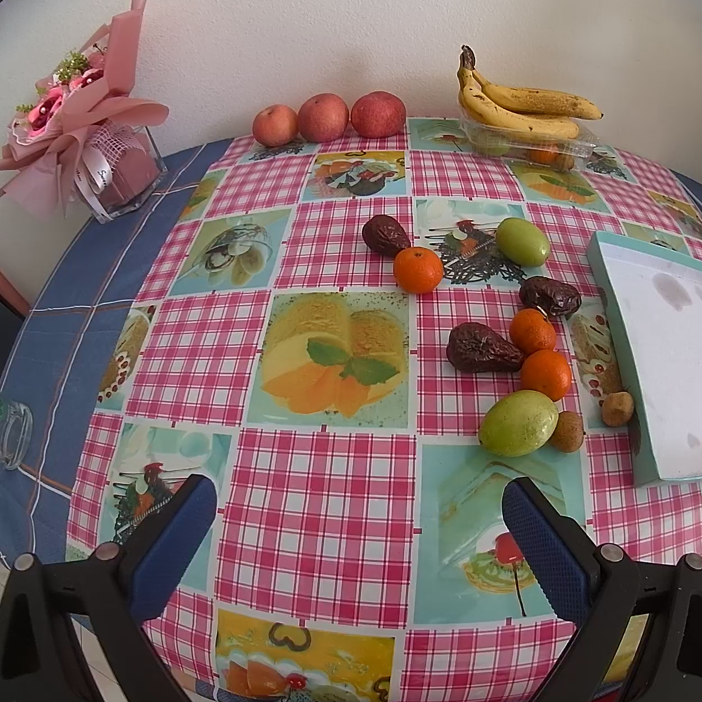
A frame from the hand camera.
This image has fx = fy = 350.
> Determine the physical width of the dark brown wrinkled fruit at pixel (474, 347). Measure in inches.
Approx. 1.1 in
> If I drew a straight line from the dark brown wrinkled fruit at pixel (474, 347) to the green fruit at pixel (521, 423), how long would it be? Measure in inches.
Approx. 2.3 in
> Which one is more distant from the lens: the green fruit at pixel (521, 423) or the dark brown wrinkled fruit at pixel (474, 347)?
The dark brown wrinkled fruit
